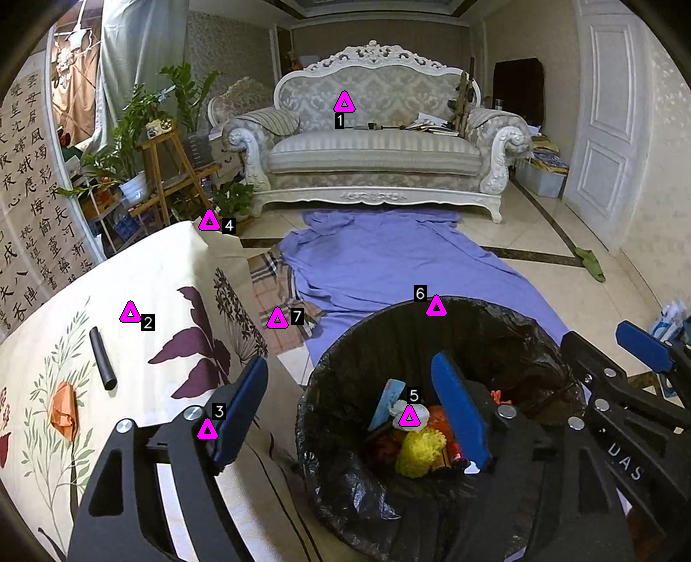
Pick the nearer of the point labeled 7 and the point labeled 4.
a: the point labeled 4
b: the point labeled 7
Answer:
b
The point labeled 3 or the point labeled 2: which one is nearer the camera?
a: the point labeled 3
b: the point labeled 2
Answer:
a
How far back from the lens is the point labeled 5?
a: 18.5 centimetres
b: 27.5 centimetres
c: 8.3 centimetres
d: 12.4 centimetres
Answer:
b
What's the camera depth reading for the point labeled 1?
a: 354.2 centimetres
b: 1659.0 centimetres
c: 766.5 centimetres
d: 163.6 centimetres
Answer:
d
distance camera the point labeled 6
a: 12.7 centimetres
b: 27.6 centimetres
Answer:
b
